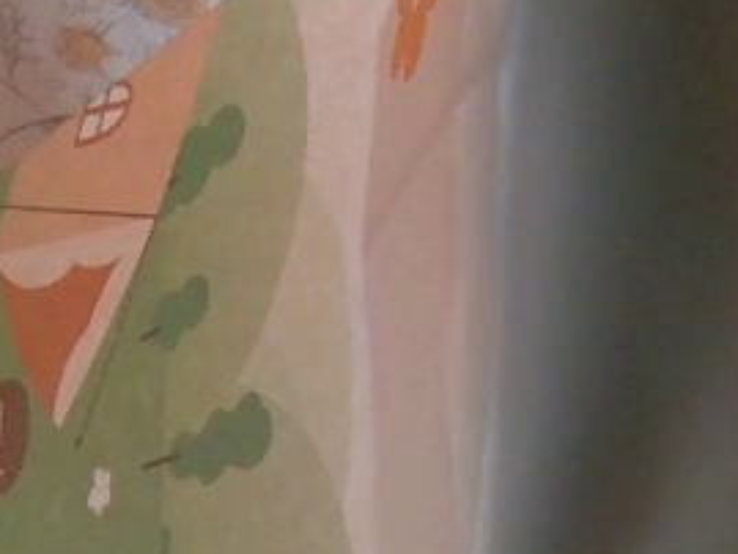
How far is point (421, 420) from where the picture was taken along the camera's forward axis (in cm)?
13.8

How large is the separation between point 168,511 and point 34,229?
0.310 feet

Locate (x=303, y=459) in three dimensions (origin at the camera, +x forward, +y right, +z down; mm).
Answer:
(154, -9, 26)

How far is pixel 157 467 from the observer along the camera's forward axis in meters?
0.183

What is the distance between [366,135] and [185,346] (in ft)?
0.168

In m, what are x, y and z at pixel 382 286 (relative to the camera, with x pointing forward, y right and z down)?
(0.151, 0.002, 0.001)

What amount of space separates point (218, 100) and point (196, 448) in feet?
0.213

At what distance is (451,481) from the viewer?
0.427 feet

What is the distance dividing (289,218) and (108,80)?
25.8cm

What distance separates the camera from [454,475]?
0.130 metres

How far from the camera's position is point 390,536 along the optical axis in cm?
13.4

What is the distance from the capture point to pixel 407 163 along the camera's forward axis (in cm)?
15.4

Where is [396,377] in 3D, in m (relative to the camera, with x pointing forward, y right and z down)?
(0.144, 0.004, 0.013)

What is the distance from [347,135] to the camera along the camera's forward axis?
0.545 ft

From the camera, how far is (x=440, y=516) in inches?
5.07

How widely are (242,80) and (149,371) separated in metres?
0.054

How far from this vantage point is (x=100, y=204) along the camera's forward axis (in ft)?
0.735
